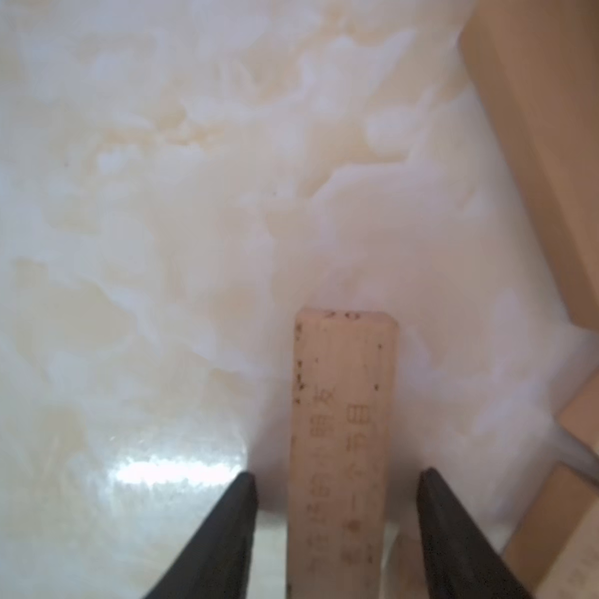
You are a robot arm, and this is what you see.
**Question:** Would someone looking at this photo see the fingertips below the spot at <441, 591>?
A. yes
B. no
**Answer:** B.

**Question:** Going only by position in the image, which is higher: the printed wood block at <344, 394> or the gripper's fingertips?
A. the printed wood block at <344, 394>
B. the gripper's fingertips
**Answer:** A.

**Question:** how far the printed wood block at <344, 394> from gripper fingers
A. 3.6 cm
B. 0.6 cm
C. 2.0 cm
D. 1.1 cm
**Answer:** A.

